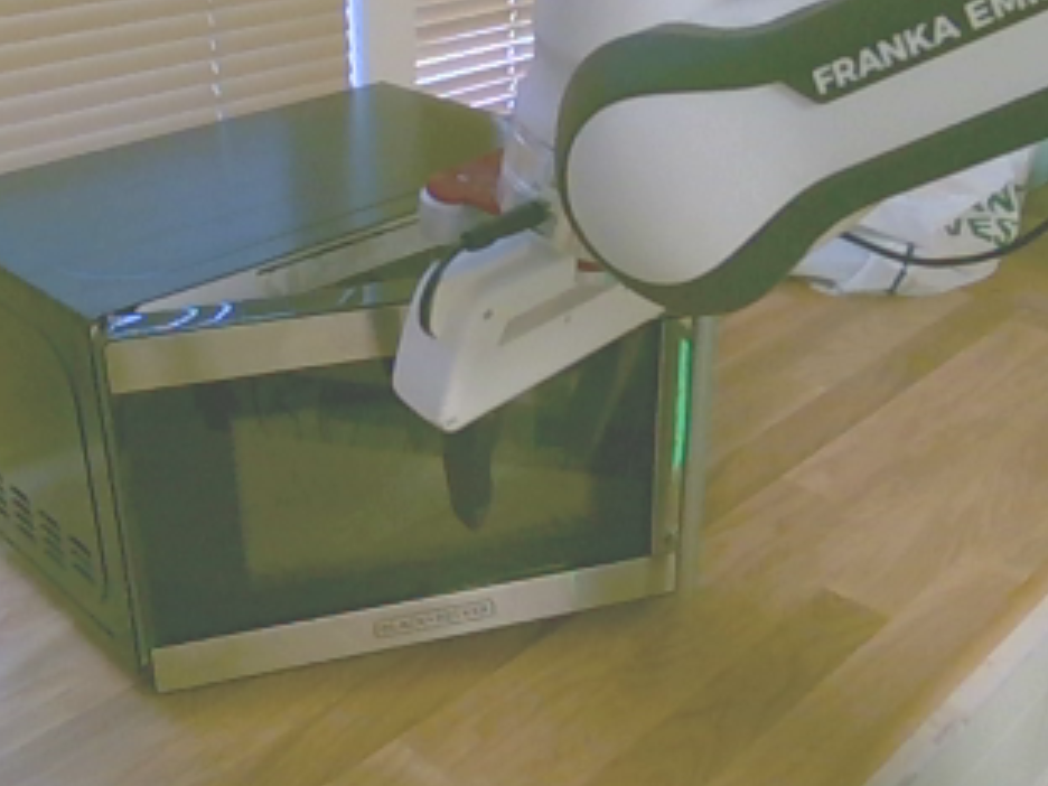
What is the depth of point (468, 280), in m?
0.565
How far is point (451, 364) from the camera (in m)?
0.573
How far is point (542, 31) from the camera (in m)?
0.551
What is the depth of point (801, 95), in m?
0.403
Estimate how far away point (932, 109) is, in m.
0.384
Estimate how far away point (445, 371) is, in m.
0.576
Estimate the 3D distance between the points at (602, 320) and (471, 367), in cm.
9.6
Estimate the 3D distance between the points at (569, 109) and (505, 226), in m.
0.113
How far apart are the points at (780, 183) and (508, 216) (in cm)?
17.8
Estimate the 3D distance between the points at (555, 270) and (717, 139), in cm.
18.2
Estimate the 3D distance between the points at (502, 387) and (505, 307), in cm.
5.1
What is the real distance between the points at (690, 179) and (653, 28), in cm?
11.9
